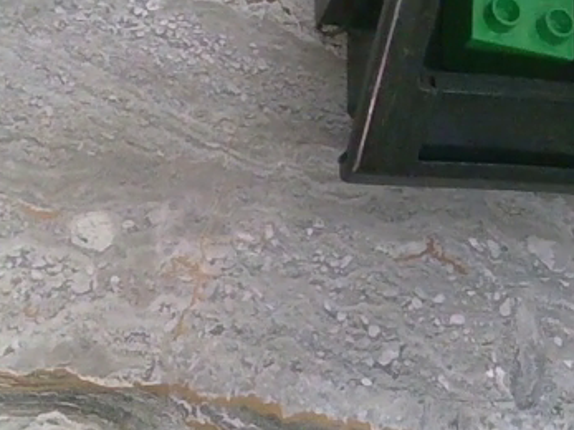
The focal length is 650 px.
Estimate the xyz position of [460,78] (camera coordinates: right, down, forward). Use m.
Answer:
(0.038, -0.030, 0.144)

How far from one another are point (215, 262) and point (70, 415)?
0.167 feet

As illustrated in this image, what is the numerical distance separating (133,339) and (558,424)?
11.8 cm

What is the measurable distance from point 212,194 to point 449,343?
0.076 metres

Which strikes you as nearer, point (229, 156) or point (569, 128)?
point (569, 128)

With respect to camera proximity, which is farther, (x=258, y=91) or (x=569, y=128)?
(x=258, y=91)

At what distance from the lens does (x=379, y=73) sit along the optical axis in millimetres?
134

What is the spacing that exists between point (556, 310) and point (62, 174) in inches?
5.57

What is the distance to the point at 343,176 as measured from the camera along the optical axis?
0.152 m

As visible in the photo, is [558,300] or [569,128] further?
[558,300]

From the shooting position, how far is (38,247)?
0.158 m

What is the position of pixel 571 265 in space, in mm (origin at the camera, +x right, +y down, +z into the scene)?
(84, 15, 191)

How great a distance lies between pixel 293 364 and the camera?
0.166m

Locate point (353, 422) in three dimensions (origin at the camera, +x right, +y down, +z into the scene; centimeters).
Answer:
(1.7, 5.3, 16.6)

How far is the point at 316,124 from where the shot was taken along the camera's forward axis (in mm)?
182

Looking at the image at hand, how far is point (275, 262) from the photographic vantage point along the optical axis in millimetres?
171

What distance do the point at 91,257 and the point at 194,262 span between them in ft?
0.083

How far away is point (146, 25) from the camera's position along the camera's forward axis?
178 millimetres

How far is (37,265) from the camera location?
0.157 meters

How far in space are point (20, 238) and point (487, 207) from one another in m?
0.127

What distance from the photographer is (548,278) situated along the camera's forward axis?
18.8 centimetres
